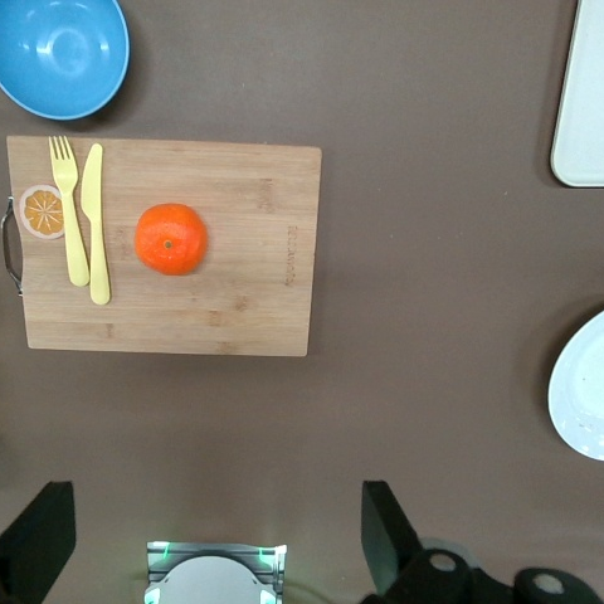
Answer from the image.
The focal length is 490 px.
Query: In which direction, left or right, would the orange at pixel (x=169, y=232) travel across the frame if it were brought toward the middle?
Result: Right.
Query: If an object at the centre and the orange at pixel (x=169, y=232) were listed from left to right, would the orange at pixel (x=169, y=232) be listed before or after the centre object?
Result: Before.
